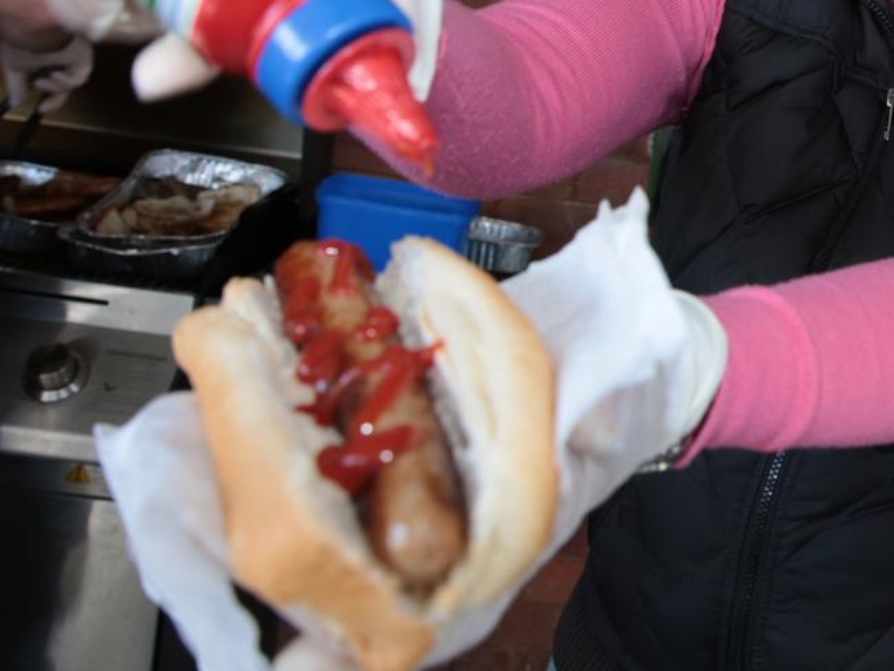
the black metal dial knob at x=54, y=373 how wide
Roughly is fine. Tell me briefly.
It measures about 0.05 m.

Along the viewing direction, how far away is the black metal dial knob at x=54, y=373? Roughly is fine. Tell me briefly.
1.07 m.

